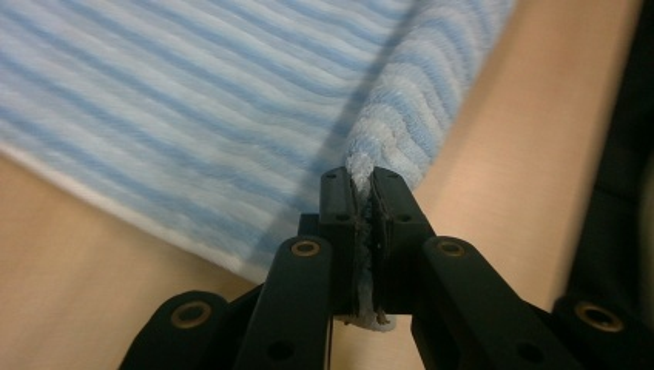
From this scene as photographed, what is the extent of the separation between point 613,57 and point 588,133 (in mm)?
56

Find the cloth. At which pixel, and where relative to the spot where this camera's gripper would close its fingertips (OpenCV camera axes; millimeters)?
[232, 116], offset (-54, -38, 42)

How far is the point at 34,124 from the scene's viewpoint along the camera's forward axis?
5.65 inches

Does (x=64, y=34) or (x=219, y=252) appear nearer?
(x=219, y=252)

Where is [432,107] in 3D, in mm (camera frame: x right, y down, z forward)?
(45, -32, 140)

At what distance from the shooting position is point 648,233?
0.564 feet

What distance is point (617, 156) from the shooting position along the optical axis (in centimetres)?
19.3

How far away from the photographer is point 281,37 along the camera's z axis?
0.168m

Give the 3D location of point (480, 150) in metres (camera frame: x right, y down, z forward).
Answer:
(0.074, -0.016, 0.158)

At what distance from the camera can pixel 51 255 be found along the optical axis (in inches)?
5.11

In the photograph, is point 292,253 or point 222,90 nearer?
point 292,253

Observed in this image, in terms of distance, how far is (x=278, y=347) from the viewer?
0.050 metres

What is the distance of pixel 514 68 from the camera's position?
175 mm

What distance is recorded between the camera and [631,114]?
0.204 meters

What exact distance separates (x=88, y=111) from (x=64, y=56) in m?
0.033

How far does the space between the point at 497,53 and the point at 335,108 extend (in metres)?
0.095

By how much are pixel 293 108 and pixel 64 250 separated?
0.366ft

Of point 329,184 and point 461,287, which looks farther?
point 329,184
